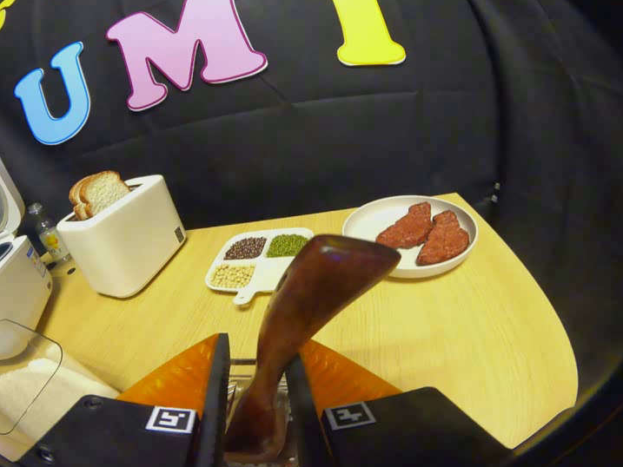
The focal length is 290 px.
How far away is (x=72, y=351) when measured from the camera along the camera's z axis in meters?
0.27

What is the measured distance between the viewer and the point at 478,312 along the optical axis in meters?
0.26

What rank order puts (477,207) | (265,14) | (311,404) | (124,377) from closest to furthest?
(311,404) → (124,377) → (265,14) → (477,207)

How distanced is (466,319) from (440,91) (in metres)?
0.56

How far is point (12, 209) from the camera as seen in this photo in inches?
12.14

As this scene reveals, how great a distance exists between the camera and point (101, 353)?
0.27 meters

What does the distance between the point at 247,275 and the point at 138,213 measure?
21.1cm

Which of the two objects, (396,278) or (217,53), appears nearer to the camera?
(396,278)

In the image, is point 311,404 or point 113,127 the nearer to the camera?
point 311,404

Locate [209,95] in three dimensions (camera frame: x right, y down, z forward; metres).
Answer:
(-0.206, -0.337, 0.506)

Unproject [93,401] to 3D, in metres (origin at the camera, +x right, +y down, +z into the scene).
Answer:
(-0.064, 0.065, 0.053)

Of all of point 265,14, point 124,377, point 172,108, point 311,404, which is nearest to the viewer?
point 311,404

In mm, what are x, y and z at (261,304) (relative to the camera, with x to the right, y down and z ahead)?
(-59, 102, 341)

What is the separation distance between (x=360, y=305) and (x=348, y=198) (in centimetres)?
39.7

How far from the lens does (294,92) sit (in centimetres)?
51.9

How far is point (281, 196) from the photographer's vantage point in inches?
25.50

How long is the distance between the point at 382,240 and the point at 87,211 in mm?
445

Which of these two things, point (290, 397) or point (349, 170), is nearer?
point (290, 397)

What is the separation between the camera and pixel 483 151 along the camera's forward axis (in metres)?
0.62

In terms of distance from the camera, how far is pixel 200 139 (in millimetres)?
559

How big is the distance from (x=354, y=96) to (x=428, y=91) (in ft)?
0.61

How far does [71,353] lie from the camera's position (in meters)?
0.27

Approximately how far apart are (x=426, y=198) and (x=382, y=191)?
21.1 centimetres
